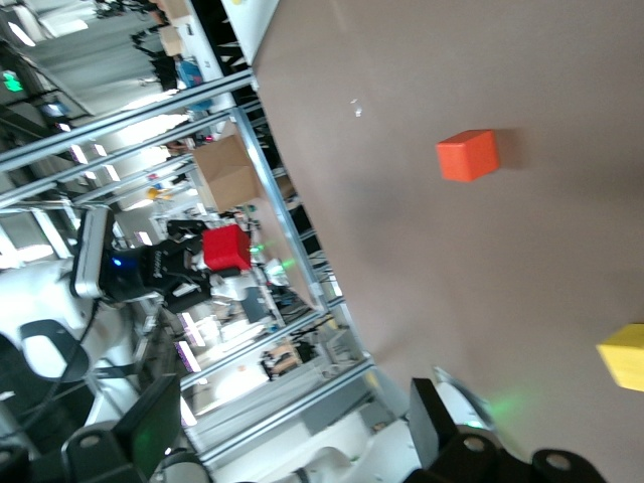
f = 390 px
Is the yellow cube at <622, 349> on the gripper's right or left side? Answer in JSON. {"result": "right"}
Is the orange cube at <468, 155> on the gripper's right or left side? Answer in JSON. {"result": "right"}
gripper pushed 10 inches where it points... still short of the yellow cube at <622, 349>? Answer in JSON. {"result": false}
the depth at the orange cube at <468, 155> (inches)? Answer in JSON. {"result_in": 18.0}
